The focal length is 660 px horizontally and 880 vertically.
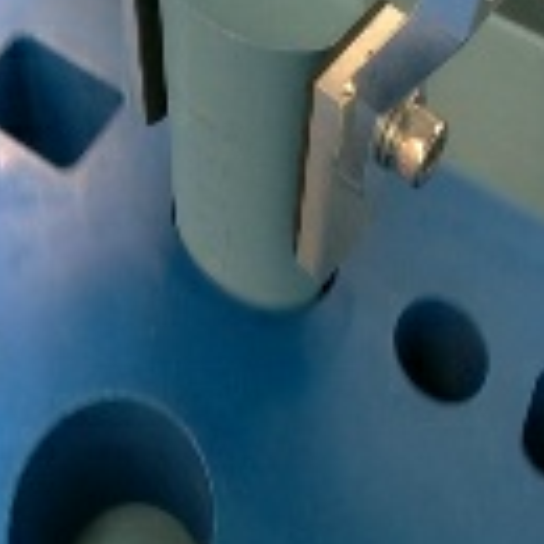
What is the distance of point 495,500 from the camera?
145 mm

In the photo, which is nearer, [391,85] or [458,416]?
[391,85]

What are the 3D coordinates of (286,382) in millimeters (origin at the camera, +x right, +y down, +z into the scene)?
(3, 19, 152)

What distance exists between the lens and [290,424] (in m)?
0.148

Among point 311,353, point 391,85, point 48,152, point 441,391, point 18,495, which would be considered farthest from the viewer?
point 48,152

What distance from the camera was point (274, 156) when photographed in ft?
0.422

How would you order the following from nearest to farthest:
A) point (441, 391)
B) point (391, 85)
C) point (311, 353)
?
point (391, 85) → point (311, 353) → point (441, 391)

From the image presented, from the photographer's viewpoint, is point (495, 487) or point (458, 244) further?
point (458, 244)

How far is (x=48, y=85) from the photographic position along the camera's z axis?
208mm

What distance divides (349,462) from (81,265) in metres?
0.075

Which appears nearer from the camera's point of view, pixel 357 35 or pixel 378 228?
pixel 357 35

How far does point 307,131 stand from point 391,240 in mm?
56

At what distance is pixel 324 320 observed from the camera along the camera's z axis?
16.1cm

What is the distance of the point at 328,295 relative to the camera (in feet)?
0.541

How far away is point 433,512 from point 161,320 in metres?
0.070

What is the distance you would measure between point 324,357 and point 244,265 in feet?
0.084

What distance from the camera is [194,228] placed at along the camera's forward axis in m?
0.151

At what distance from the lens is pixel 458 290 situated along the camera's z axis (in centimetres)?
16.9

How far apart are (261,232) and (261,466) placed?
0.126 ft

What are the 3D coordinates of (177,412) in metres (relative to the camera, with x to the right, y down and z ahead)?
(-0.021, 0.024, 0.146)

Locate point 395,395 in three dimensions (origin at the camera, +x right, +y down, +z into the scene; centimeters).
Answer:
(2.8, 2.1, 15.4)

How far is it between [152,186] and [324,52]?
7.3 centimetres

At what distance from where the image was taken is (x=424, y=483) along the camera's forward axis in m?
0.144
